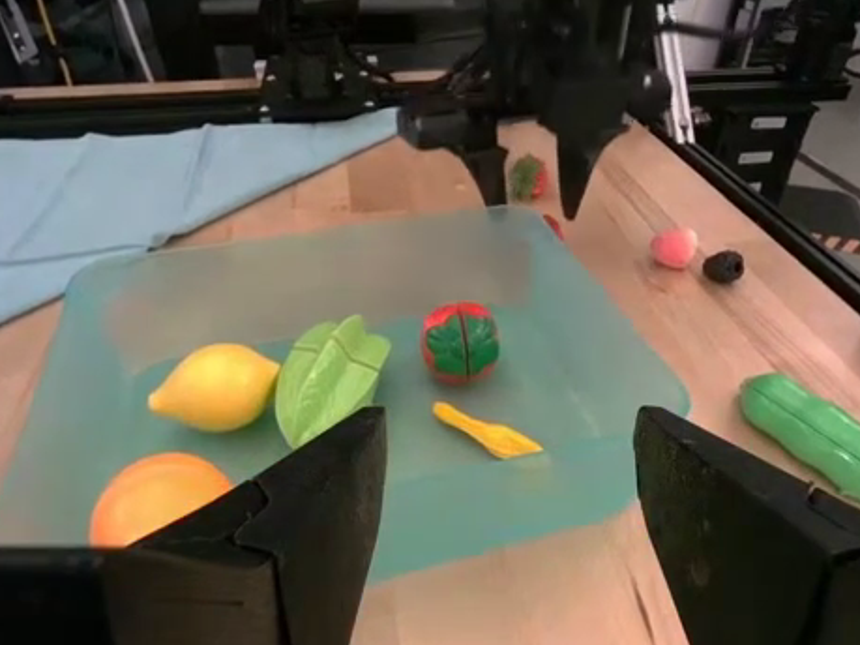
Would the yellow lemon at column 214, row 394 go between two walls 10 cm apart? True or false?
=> true
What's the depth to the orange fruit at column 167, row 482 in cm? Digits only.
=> 22.3
